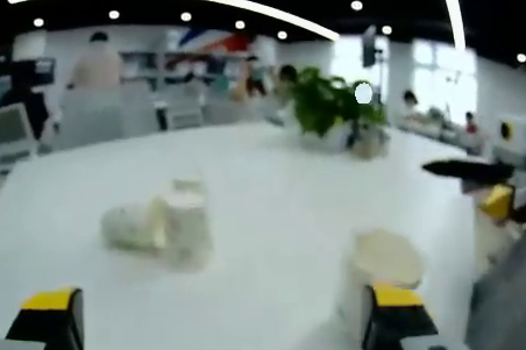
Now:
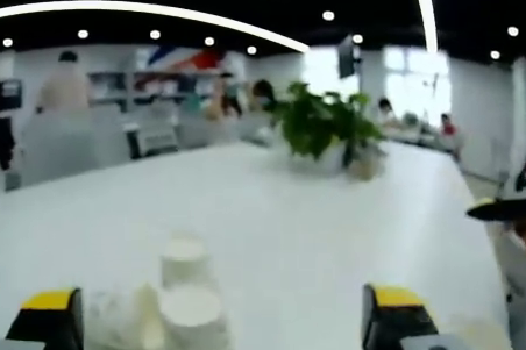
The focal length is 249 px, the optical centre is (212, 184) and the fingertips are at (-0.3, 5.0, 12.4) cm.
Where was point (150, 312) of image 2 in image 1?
[159, 219]
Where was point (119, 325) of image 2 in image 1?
[135, 220]
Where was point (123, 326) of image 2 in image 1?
[138, 221]
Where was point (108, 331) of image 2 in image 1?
[126, 224]
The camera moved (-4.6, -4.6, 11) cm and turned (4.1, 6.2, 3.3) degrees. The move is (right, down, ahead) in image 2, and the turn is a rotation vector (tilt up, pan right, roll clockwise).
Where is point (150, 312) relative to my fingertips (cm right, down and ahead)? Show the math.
In image 1: (159, 219)
Lens distortion: too large to triangulate
Estimated depth ≈ 21.6 cm
Right of the camera ≈ -6.1 cm
Down from the camera ≈ 12.6 cm
Offset = (right, down, depth) - fingertips = (-6.1, 12.6, 21.6) - (-0.3, 5.0, 12.4) = (-5.8, 7.6, 9.2) cm
Would the fingertips close on that exact spot? no
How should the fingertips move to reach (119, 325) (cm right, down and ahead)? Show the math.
In image 1: (135, 220)
Lens distortion: too large to triangulate
Estimated depth ≈ 18.2 cm
Right of the camera ≈ -8.2 cm
Down from the camera ≈ 12.4 cm
Offset = (right, down, depth) - fingertips = (-8.2, 12.4, 18.2) - (-0.3, 5.0, 12.4) = (-7.9, 7.4, 5.8) cm
Would the fingertips close on that exact spot? no
